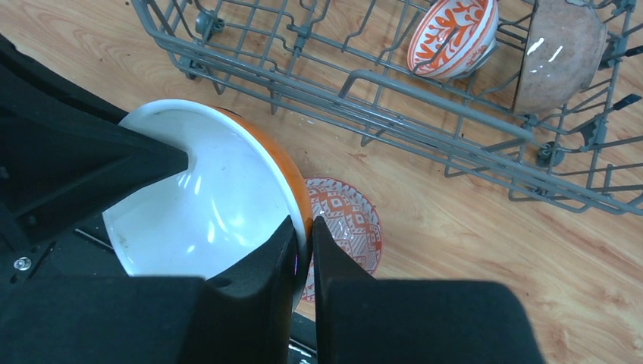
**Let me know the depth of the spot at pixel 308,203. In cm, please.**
Roughly 14.2 centimetres.

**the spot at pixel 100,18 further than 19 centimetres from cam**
Yes

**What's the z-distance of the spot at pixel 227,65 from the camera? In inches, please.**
Looks like 10.5 inches.

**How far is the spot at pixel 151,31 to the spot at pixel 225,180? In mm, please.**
approx 143 millimetres

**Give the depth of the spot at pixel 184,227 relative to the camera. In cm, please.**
That's 18.9 centimetres.

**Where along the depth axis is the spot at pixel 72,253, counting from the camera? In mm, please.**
Looks like 360 millimetres.

